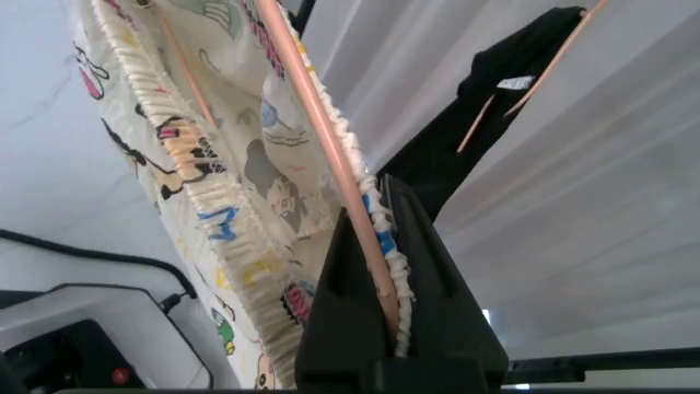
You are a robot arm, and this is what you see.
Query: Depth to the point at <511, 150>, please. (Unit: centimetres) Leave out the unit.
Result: 100.6
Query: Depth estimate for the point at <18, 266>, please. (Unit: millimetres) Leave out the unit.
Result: 898
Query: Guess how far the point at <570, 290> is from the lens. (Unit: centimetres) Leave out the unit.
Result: 107.7
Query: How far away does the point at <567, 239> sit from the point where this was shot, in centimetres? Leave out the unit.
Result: 100.8
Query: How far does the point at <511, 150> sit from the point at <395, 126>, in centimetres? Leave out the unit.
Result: 41.3
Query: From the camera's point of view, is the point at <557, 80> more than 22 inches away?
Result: Yes
